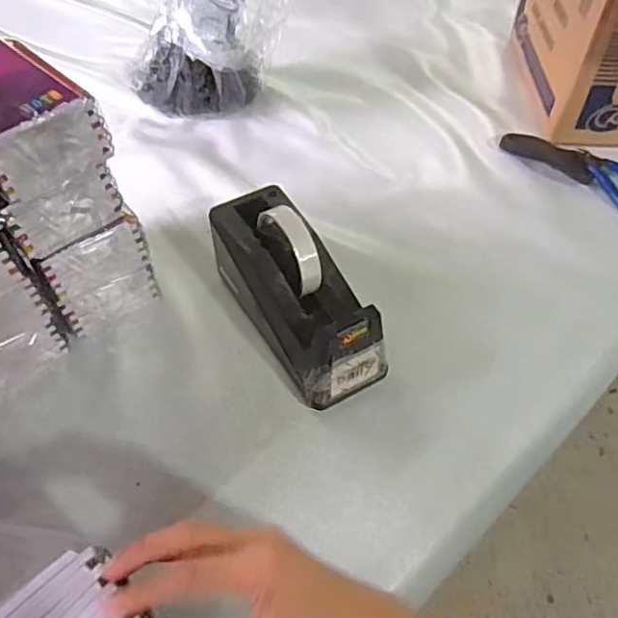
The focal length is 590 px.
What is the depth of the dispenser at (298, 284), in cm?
53.8
